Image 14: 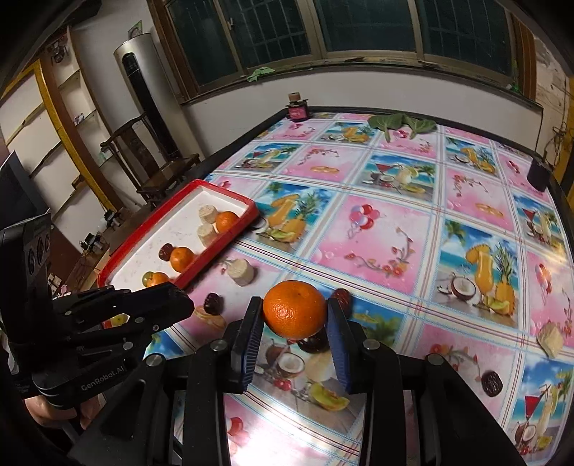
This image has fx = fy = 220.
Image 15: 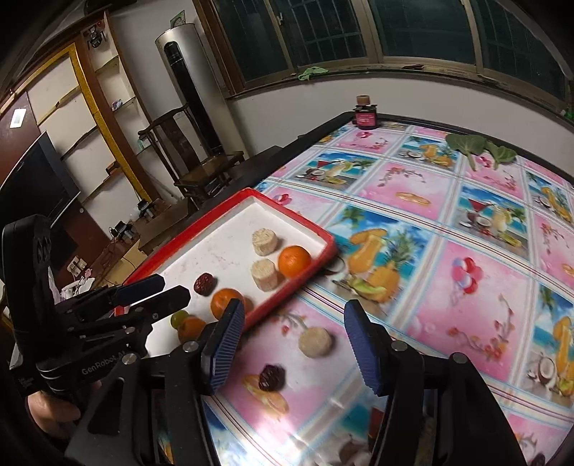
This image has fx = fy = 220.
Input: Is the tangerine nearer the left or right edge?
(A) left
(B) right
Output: A
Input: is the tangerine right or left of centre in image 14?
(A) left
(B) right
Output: A
